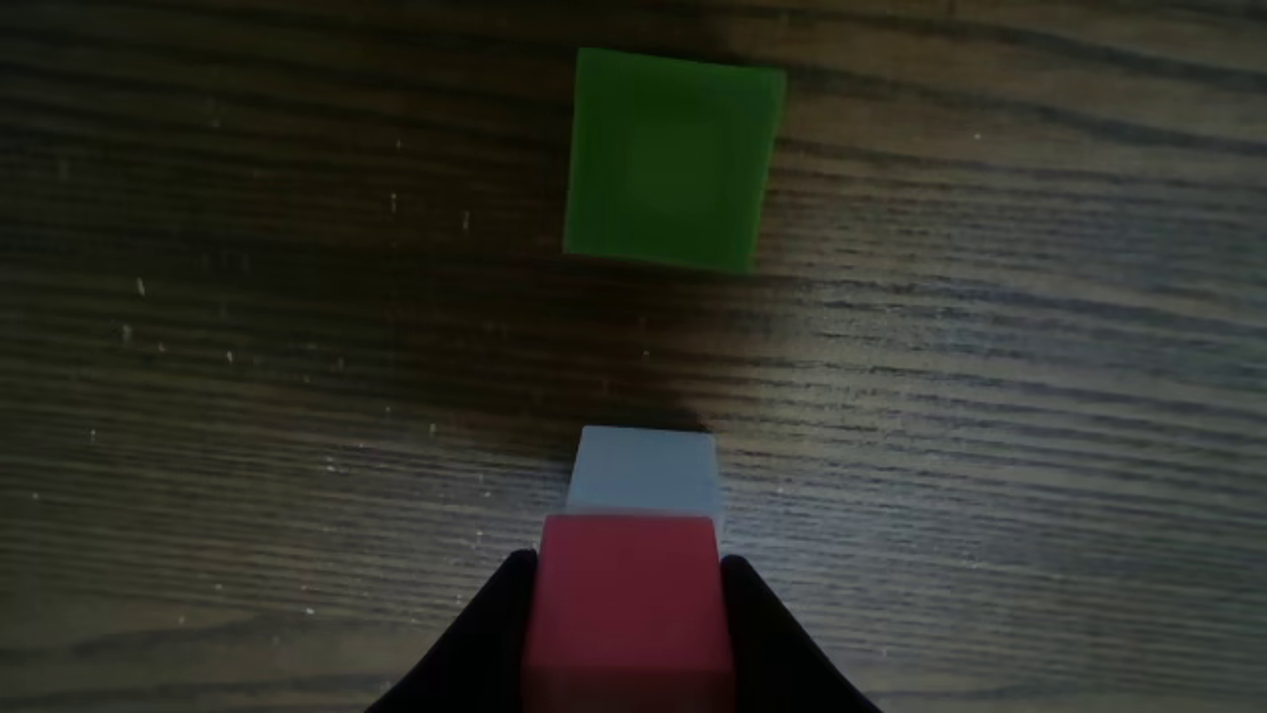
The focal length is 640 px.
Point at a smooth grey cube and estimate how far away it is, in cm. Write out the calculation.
Location: (648, 476)
Edge pixels: (574, 463), (717, 484)
Apparent size = sqrt((717 - 574)^2 + (484 - 463)^2) = 145 px
Physical size ≈ 2.6 cm
Depth = focal length * physical size / apparent size = 640 * 2.6 / 145 = 11.5 cm
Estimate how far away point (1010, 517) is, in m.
0.130
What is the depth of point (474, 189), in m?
0.111
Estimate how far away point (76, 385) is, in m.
0.130
